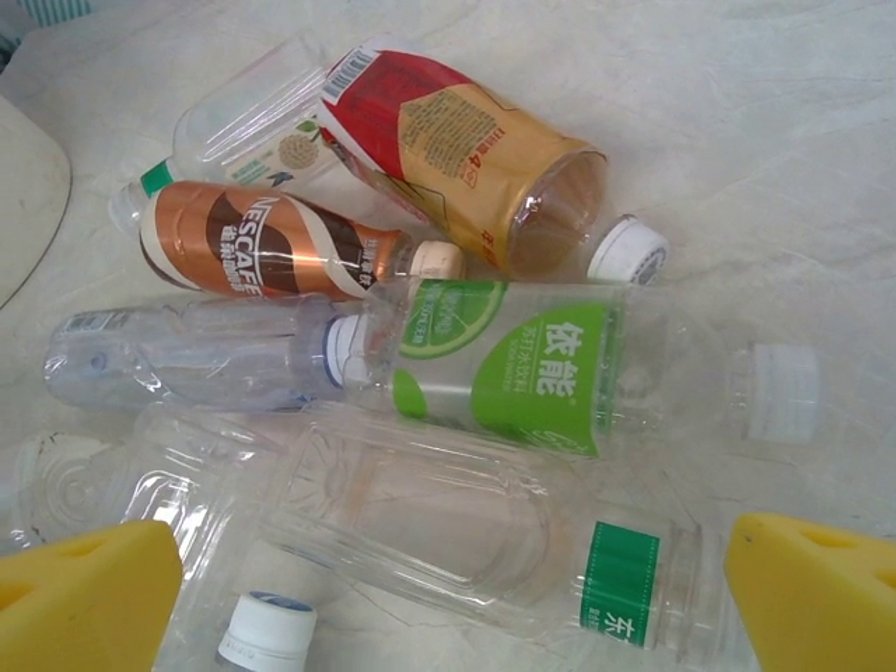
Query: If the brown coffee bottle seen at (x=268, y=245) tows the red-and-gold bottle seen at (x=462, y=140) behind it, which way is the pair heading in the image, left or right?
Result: Left
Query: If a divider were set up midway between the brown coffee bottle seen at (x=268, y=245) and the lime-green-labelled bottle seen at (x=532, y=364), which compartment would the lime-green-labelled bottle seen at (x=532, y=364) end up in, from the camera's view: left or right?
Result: Right
